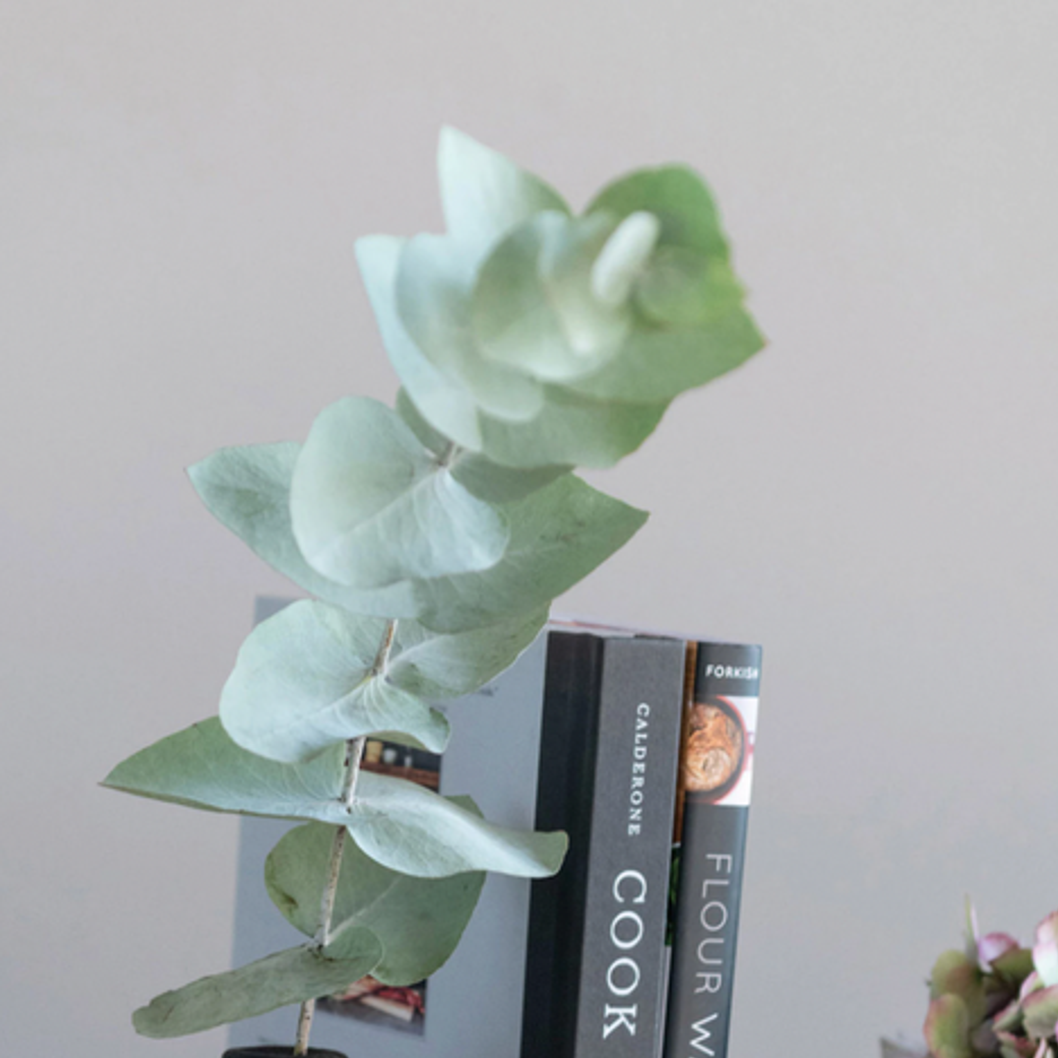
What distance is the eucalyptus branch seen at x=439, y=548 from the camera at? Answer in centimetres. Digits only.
71.9
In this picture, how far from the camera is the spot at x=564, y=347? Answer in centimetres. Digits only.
66.9
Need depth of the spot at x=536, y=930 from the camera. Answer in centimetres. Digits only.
82.1
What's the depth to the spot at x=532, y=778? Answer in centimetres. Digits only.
82.9
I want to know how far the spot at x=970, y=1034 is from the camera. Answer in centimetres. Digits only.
99.6
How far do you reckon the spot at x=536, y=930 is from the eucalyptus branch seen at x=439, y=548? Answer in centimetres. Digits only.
14.5
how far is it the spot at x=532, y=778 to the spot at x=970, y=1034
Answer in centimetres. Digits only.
24.0
